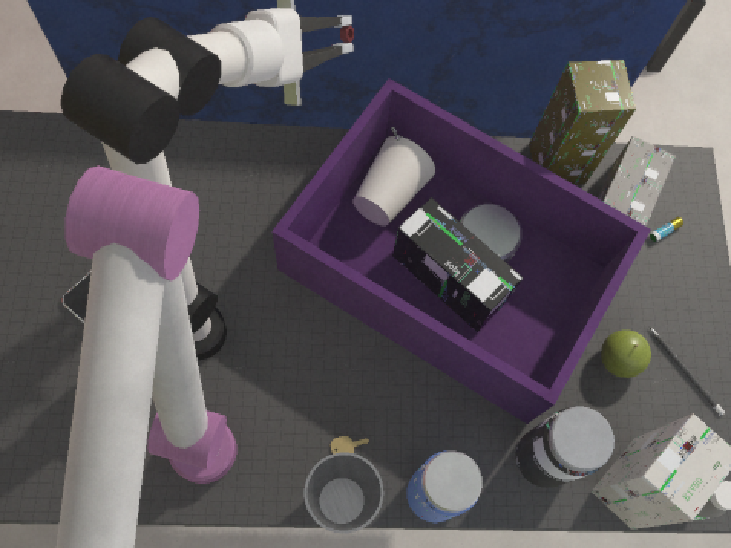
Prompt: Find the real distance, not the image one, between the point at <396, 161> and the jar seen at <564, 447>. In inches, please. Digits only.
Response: 16.5

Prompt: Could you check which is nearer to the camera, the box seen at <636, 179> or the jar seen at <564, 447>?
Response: jar

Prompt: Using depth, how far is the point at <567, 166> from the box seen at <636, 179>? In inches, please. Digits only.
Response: 3.6

